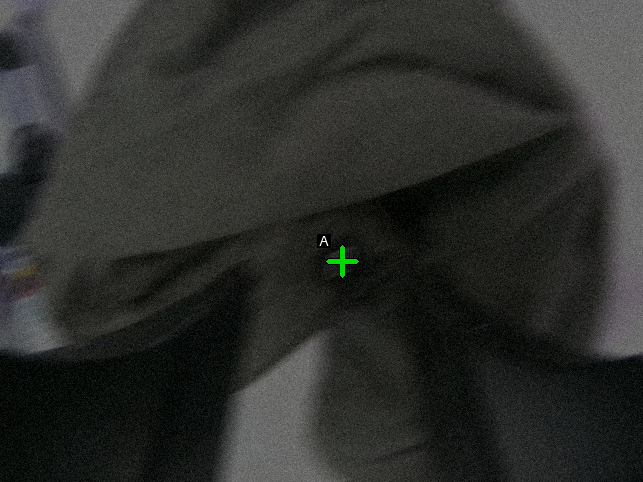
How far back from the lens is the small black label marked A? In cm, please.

approx. 15.2 cm

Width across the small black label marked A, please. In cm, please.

approx. 1.7 cm

